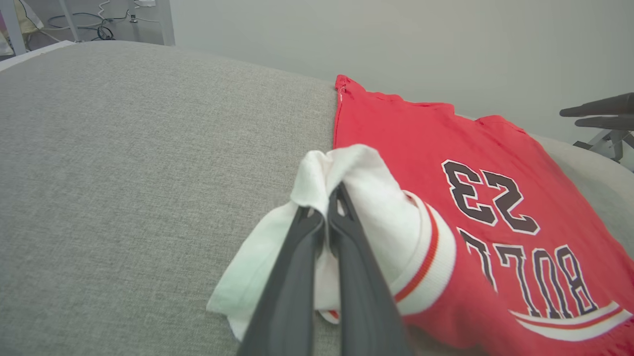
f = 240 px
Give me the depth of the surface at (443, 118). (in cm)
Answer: 34.7 cm
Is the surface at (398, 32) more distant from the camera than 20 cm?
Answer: yep
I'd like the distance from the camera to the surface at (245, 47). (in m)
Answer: 0.572 m
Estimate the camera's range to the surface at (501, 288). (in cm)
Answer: 17.5 cm
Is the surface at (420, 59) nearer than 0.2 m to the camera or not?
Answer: nope
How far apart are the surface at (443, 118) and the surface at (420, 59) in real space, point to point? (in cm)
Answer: 28.4 cm
